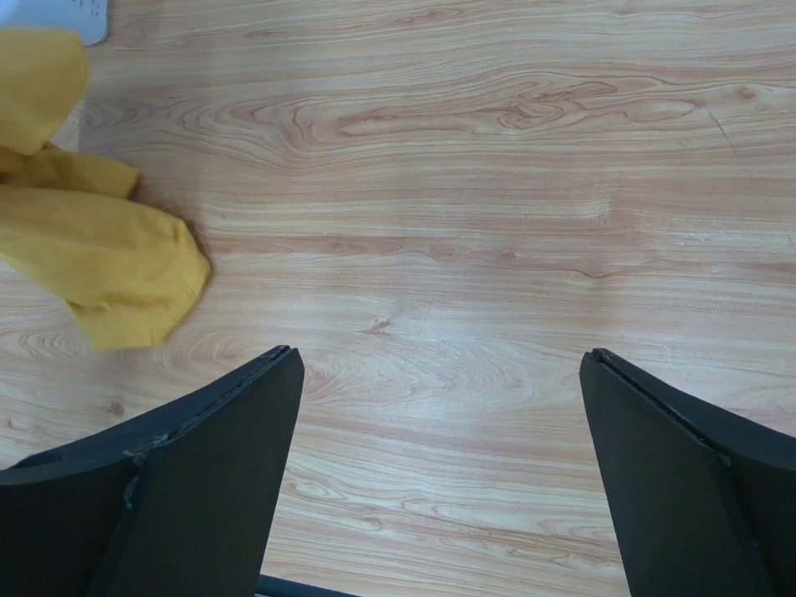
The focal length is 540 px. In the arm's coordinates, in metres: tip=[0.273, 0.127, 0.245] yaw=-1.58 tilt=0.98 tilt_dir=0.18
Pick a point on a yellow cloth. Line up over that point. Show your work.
Yellow cloth: at (32, 196)
Spot straight below the gripper: (533, 344)
Gap right in the image: about -0.332 m
Gap up in the image: about 0.104 m
Image right, in the arm's axes = (cos(yaw), sin(yaw)) = (cos(-1.58), sin(-1.58)) = (-0.009, -1.000)
Image up, in the arm's axes = (-sin(yaw), cos(yaw)) = (1.000, -0.009)
Move = gap right * image right + gap up * image up = -0.332 * (-0.009, -1.000) + 0.104 * (1.000, -0.009) = (0.107, 0.331) m
New position = tip + move = (0.273, 0.127) + (0.107, 0.331) = (0.380, 0.458) m
Length of the move = sqrt(0.107^2 + 0.331^2) = 0.348 m
Lined up before moving (within 0.02 m)? 0.348 >= 0.02, so no
